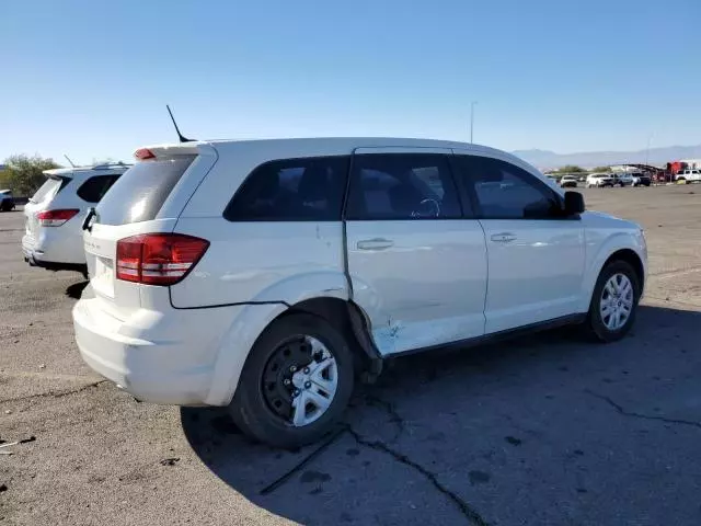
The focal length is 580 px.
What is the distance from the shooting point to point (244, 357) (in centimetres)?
329

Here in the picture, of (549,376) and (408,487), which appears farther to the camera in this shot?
(549,376)

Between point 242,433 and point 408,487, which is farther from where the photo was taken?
point 242,433

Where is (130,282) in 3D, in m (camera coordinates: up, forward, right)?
(-0.11, 3.21, -1.22)

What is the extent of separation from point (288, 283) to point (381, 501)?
1290mm

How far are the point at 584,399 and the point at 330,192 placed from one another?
2363mm

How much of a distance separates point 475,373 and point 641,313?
2.96 m

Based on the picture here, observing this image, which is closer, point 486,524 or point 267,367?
point 486,524

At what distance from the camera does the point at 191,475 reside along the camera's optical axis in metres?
3.28

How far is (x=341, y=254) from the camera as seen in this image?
3.63 meters

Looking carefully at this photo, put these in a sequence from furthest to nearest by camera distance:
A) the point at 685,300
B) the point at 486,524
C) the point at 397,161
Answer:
the point at 685,300, the point at 397,161, the point at 486,524

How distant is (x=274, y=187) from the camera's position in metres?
3.51

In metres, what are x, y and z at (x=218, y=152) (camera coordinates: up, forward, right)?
(0.64, 3.39, -0.77)

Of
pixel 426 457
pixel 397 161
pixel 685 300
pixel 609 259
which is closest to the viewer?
pixel 426 457

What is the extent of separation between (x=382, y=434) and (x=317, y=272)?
44.5 inches

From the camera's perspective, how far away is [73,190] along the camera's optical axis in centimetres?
800

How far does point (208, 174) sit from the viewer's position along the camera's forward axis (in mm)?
3320

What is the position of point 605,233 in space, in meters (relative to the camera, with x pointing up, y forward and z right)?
(0.27, 5.32, 2.33)

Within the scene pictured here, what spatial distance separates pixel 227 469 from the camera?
3.34 meters

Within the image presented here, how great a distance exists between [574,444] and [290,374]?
69.4 inches

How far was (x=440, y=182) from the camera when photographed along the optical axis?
432 centimetres

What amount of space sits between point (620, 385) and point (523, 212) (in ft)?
5.03

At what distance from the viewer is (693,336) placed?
566 cm
